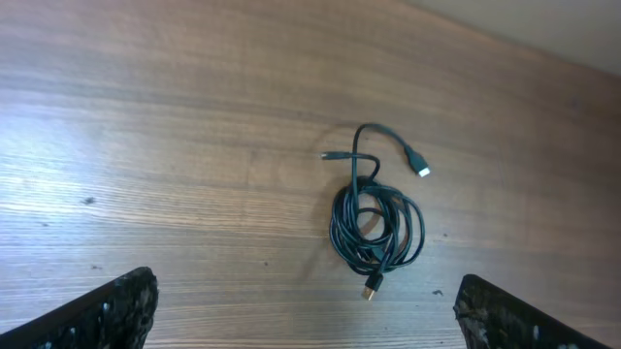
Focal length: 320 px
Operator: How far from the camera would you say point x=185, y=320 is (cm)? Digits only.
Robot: 34.3
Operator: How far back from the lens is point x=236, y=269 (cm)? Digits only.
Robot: 36.9
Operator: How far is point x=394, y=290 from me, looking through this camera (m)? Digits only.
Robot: 0.434
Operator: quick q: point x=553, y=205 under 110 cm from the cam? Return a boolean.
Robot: True
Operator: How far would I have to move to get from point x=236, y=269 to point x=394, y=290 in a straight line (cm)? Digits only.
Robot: 21.9
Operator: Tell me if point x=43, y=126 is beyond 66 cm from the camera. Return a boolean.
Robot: False
